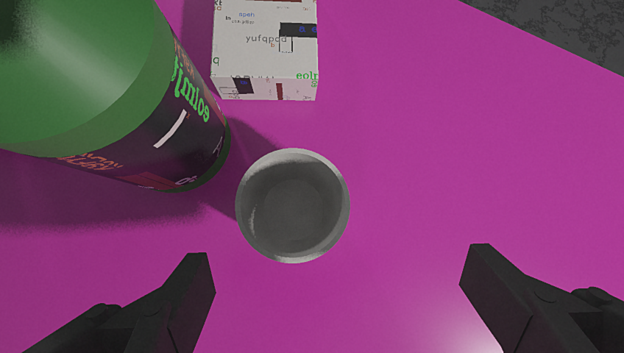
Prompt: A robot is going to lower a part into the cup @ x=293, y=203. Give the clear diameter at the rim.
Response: 0.05 m.

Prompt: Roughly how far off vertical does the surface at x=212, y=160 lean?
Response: 0°.

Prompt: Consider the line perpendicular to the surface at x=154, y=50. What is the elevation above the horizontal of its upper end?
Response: 0°.

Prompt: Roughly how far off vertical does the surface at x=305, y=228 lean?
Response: 90°.

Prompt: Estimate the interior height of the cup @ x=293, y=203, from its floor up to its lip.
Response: 0.04 m.

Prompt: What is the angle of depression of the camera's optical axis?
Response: 78°.

